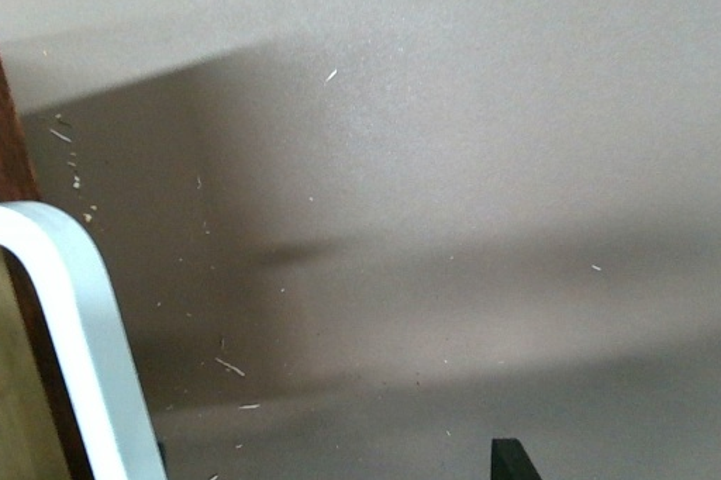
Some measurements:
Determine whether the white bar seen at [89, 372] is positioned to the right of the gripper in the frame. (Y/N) N
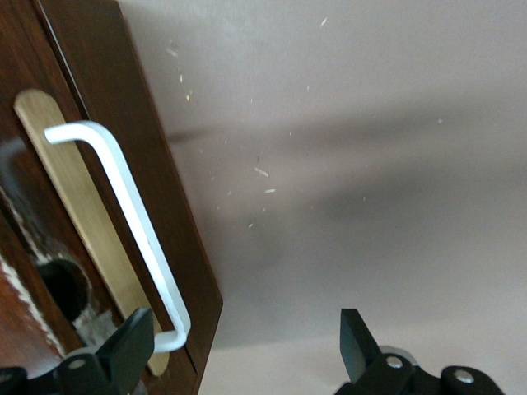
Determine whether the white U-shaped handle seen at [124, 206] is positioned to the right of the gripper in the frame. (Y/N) N
